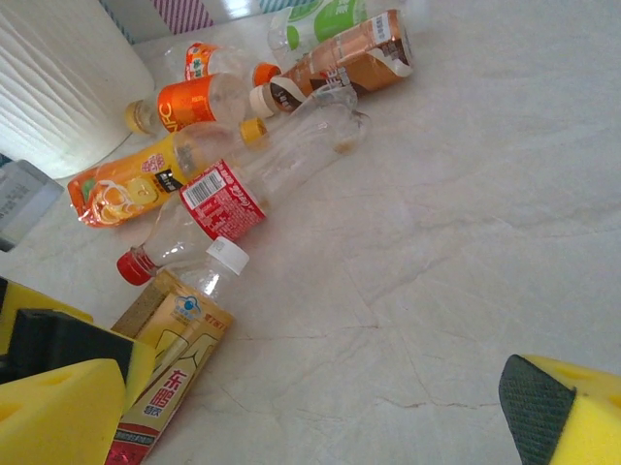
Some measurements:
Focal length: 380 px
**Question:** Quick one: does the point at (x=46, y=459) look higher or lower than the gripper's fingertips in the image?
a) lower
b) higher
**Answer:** a

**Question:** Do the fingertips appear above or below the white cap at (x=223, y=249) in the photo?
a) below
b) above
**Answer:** a

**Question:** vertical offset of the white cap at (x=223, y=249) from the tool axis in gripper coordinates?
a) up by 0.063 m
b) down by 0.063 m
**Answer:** b

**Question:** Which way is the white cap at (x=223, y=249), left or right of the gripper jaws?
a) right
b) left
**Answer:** b

